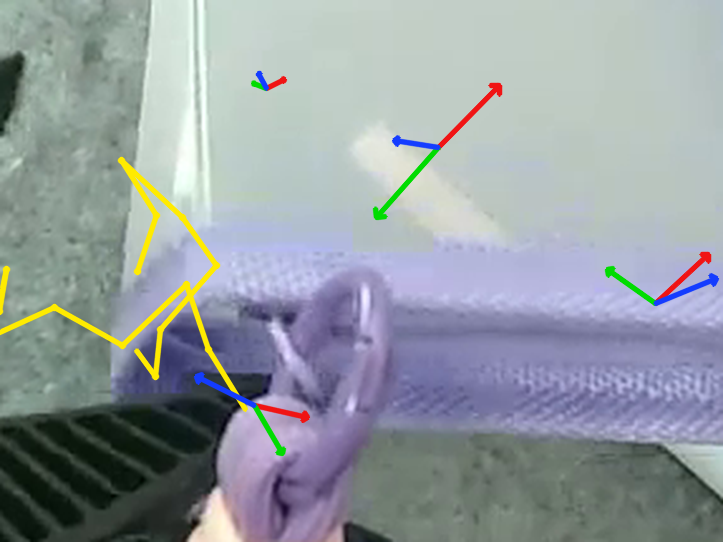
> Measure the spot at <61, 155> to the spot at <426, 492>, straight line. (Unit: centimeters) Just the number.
12.5
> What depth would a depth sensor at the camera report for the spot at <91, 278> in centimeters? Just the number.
28.3
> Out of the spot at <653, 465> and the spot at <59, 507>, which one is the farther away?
spot at <653, 465>
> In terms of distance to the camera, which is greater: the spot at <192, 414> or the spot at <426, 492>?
spot at <426, 492>
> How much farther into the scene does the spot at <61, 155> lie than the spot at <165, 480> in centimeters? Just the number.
13.8
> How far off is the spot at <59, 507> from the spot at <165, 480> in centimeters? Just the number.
1.6
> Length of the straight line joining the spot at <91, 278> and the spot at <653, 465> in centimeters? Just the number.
14.7
